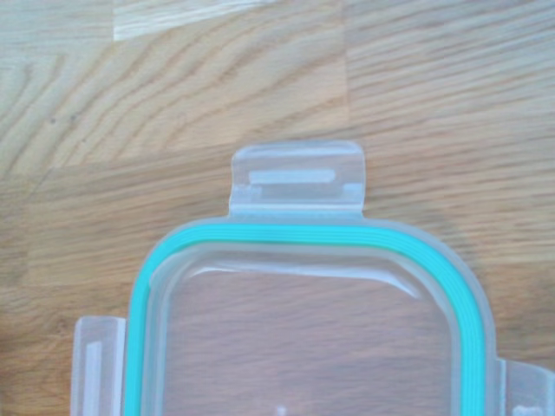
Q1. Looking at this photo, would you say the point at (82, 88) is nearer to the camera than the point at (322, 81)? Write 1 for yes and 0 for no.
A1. 0

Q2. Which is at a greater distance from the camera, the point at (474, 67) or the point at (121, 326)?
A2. The point at (121, 326).

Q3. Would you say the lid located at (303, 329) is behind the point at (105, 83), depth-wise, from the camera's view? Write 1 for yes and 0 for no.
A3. 0

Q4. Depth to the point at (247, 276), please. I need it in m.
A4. 0.188 meters.

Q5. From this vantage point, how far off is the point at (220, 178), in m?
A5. 0.197 meters.

